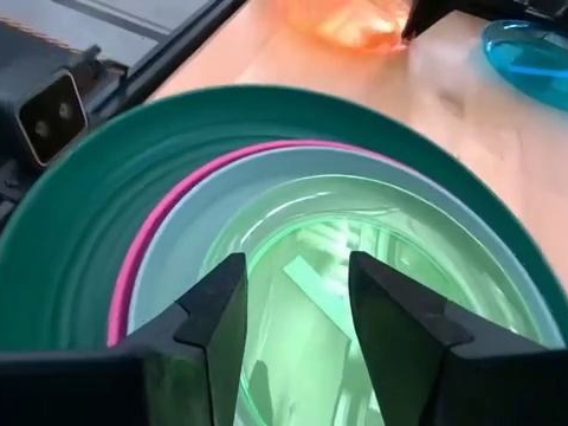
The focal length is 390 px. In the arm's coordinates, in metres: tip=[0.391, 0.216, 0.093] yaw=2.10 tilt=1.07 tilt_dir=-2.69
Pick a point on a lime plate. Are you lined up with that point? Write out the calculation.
Lime plate: pixel (292, 241)
Spot straight below the gripper: (267, 353)
Gap right in the picture: about 0.010 m
Gap up in the picture: about 0.046 m
Picture right, in the arm's axes = (cos(yaw), sin(yaw)) = (cos(2.10), sin(2.10)) = (-0.505, 0.863)
Picture up, in the arm's axes = (-sin(yaw), cos(yaw)) = (-0.863, -0.505)
Move = gap right * picture right + gap up * picture up = 0.010 * (-0.505, 0.863) + 0.046 * (-0.863, -0.505) = (-0.045, -0.015) m
Goal = tip + move = (0.391, 0.216) + (-0.045, -0.015) = (0.346, 0.201) m
Length of the move = sqrt((-0.045)^2 + (-0.015)^2) = 0.047 m
Lined up (within 0.02 m)? 0.047 >= 0.02, so no
